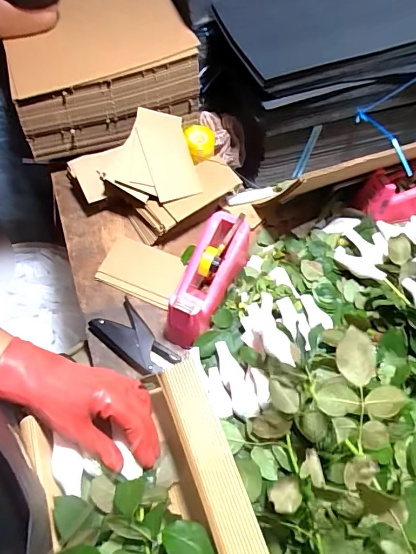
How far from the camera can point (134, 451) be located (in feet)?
1.369

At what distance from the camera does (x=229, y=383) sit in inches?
22.39

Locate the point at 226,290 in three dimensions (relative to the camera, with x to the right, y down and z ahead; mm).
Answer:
(29, 21, 645)

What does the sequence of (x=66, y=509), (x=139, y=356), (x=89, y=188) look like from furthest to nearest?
(x=89, y=188)
(x=139, y=356)
(x=66, y=509)

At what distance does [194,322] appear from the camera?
0.580 meters

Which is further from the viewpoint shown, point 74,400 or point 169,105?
point 169,105

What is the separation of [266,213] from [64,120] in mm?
404

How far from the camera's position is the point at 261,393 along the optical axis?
0.542 meters

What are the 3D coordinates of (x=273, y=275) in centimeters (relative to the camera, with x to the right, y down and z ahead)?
(10.9, -0.3, 66.5)

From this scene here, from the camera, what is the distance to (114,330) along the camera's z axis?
0.635m

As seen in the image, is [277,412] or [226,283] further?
[226,283]

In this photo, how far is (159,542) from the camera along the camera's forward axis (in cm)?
39.0

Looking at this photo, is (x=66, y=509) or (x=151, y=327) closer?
(x=66, y=509)

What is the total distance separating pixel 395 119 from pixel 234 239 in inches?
15.63

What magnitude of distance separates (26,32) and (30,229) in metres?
0.551

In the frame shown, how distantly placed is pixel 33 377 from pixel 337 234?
539 millimetres

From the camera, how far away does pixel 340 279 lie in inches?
26.91

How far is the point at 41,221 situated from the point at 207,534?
103.6cm

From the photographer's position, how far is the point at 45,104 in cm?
69.6

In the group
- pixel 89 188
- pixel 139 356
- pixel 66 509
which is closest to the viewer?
pixel 66 509

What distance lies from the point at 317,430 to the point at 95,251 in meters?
0.472

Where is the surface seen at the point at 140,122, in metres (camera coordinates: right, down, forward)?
(-0.123, -0.283, 0.730)

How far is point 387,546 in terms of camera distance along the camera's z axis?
33.8 centimetres
